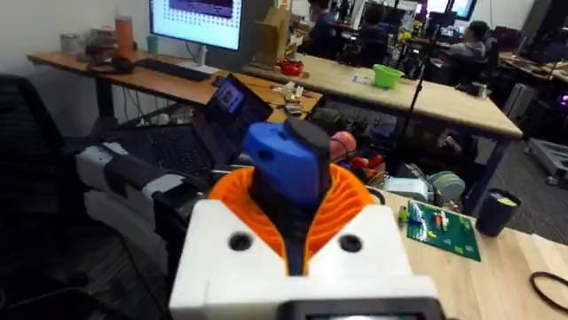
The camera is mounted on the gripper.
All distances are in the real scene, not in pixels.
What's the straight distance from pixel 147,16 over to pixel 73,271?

Around 195 cm.

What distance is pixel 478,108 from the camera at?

I'd estimate 228 cm.

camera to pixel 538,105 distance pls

Pixel 538,105 sits about 378 cm away.

